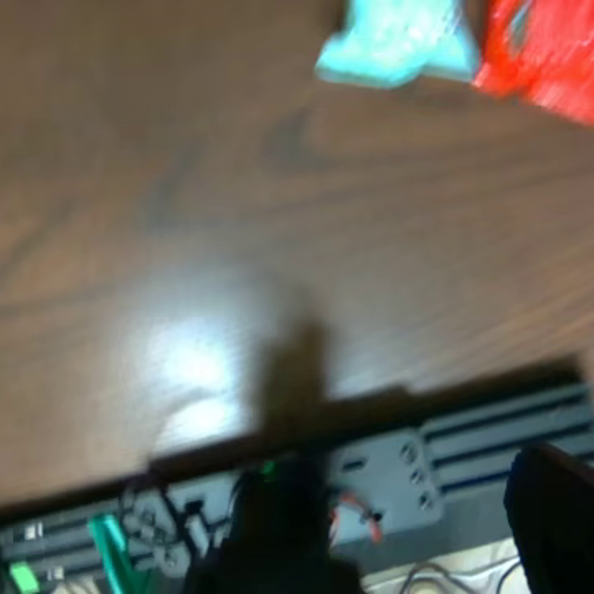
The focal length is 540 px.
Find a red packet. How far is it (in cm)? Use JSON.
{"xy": [575, 50], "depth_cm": 26.0}
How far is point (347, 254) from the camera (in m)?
0.331
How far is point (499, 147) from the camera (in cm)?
30.1
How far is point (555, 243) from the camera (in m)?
0.310
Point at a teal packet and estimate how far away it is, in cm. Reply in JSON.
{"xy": [406, 38], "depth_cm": 26.2}
